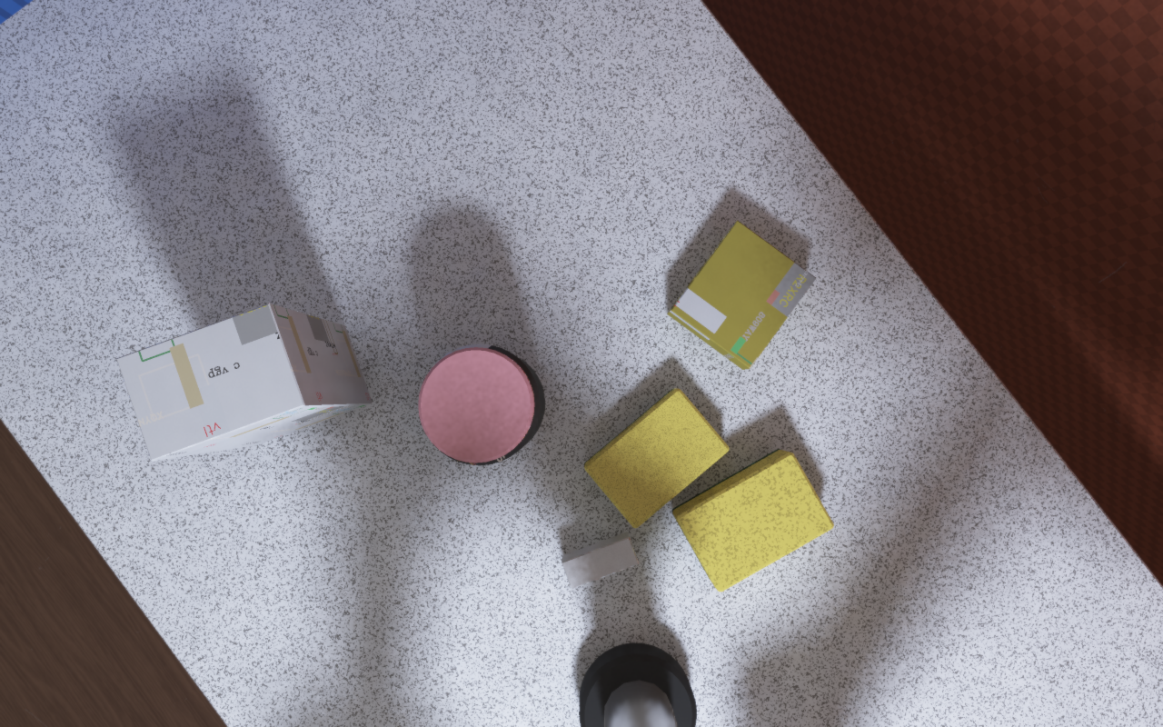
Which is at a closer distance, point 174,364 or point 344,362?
point 174,364

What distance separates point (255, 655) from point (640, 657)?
297 mm

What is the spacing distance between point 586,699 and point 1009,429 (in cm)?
38.7

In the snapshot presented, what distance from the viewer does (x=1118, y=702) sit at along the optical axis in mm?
638

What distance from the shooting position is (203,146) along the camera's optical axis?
65.5 centimetres

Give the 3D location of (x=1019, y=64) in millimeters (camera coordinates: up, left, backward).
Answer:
(233, -341, -641)

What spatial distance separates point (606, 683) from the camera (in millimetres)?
604

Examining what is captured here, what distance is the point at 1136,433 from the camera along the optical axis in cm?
84.4

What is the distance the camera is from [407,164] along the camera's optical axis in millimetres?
654

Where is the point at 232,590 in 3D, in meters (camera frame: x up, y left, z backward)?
(-0.176, 0.271, -0.641)

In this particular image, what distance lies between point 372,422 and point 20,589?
125.2 centimetres

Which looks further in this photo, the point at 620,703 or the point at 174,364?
the point at 620,703

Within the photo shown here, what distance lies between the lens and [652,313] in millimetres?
650

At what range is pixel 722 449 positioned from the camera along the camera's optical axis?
0.62m

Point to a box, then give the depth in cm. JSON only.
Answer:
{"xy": [242, 382], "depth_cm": 48.8}

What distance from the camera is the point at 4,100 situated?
656 millimetres

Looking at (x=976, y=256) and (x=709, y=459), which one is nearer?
(x=709, y=459)

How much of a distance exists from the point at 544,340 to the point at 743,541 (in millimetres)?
214
